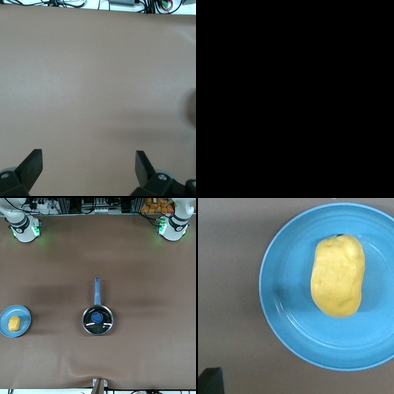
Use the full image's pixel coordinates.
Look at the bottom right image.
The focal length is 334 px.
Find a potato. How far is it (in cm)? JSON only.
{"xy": [337, 276], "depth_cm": 34.7}
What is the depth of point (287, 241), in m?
0.388
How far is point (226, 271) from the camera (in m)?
0.415
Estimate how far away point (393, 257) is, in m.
0.388
